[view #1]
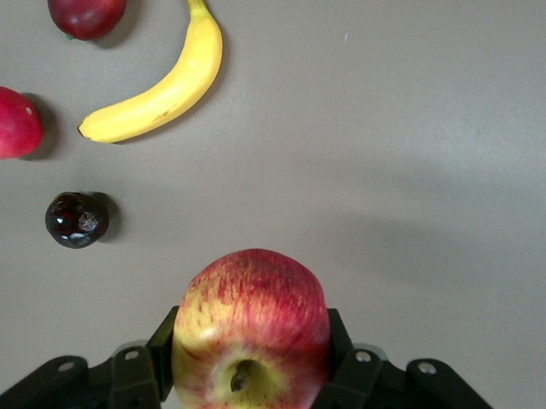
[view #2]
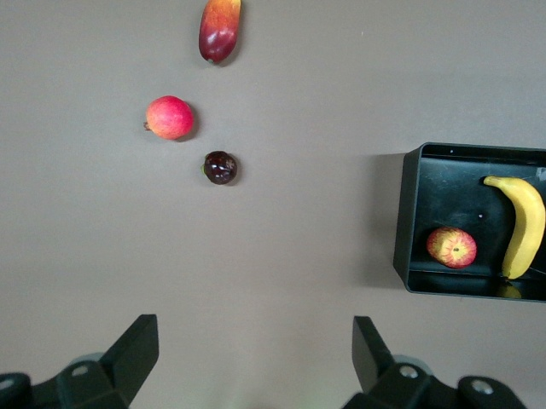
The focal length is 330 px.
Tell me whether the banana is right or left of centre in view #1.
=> left
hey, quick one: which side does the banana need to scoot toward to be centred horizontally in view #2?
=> left
